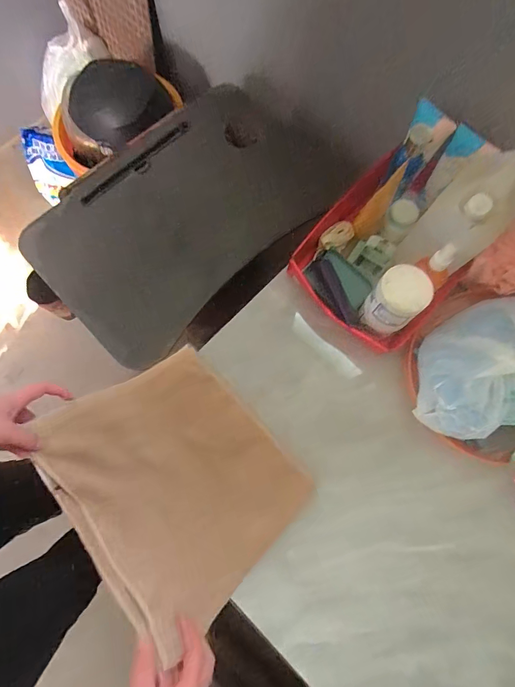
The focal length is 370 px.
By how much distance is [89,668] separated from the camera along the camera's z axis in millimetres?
637

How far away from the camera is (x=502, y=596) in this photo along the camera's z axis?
574 mm

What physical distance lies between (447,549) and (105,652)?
0.617m

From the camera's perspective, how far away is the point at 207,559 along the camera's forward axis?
52.4 cm

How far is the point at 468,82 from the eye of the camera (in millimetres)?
528

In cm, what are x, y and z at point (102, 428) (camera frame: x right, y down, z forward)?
(-22.9, 12.6, 54.7)

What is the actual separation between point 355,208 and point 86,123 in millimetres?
712

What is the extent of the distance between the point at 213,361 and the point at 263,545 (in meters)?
0.307

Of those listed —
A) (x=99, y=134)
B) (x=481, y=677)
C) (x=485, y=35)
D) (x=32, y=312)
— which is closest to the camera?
(x=485, y=35)

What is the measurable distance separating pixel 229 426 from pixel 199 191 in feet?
1.592

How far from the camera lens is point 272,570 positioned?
0.593 metres

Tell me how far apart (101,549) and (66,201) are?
65.9 cm

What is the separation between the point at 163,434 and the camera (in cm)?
60.7

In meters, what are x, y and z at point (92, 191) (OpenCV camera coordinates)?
(-0.340, -0.313, 0.763)

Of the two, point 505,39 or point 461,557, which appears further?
point 461,557

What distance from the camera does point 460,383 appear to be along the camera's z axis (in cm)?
54.4

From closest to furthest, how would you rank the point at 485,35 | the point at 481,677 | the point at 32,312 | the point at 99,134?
the point at 485,35, the point at 481,677, the point at 99,134, the point at 32,312

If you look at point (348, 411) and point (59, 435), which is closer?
point (59, 435)

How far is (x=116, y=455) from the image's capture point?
1.798 feet

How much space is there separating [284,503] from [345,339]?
0.298 metres

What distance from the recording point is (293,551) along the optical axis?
594 mm

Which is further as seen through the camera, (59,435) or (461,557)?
(461,557)

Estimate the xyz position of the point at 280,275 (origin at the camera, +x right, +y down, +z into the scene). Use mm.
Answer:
(44, -129, 696)
